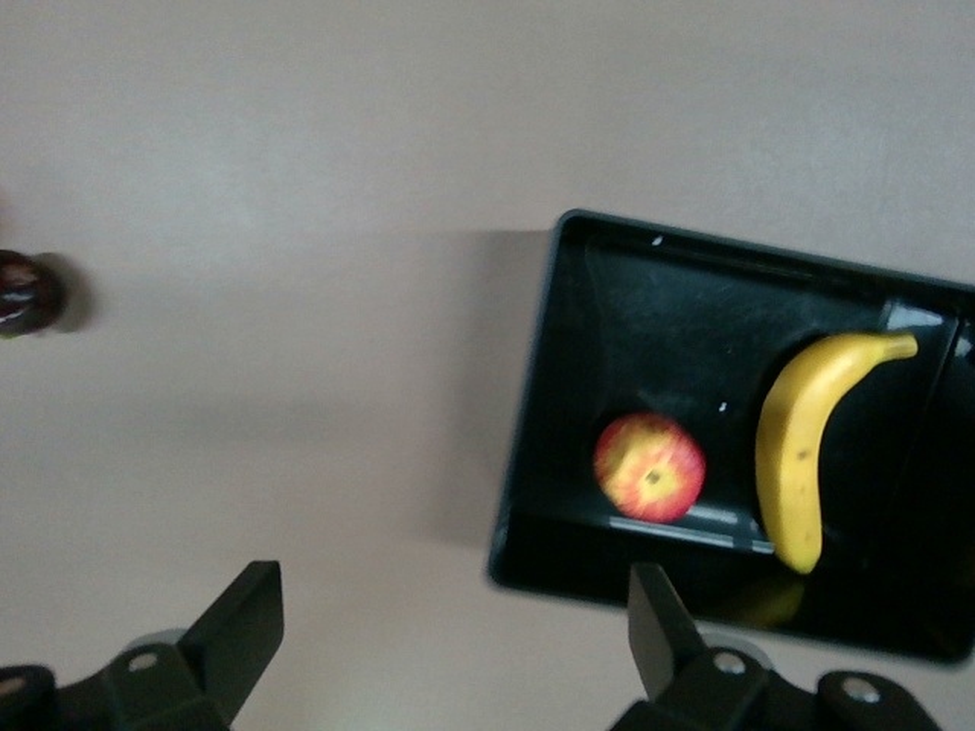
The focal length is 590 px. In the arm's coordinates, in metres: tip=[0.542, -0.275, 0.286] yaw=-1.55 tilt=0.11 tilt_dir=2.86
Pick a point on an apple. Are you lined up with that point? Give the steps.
Apple: at (648, 463)
Spot straight below the gripper: (491, 380)
Gap right in the image ≈ 0.105 m
Gap up in the image ≈ -0.044 m
Image right, in the arm's axes = (cos(yaw), sin(yaw)) = (cos(-1.55), sin(-1.55)) = (0.021, -1.000)
Image up, in the arm's axes = (-sin(yaw), cos(yaw)) = (1.000, 0.021)
Move = gap right · image right + gap up · image up = 0.105 · (0.021, -1.000) + (-0.044) · (1.000, 0.021) = (-0.042, -0.106) m
New position = tip + move = (0.542, -0.275) + (-0.042, -0.106) = (0.500, -0.381) m
Length of the move = √((-0.042)² + (-0.106)²) = 0.114 m
Lined up (within 0.02 m)? 0.114 ≥ 0.02, so no
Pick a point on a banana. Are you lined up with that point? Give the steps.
Banana: at (834, 364)
Spot straight below the gripper: (491, 380)
Gap right in the image ≈ 0.234 m
Gap up in the image ≈ 0.016 m
Image right, in the arm's axes = (cos(yaw), sin(yaw)) = (cos(-1.55), sin(-1.55)) = (0.021, -1.000)
Image up, in the arm's axes = (-sin(yaw), cos(yaw)) = (1.000, 0.021)
Move = gap right · image right + gap up · image up = 0.234 · (0.021, -1.000) + 0.016 · (1.000, 0.021) = (0.021, -0.234) m
New position = tip + move = (0.542, -0.275) + (0.021, -0.234) = (0.563, -0.509) m
Length of the move = √(0.021² + (-0.234)²) = 0.235 m
Lined up (within 0.02 m)? 0.235 ≥ 0.02, so no
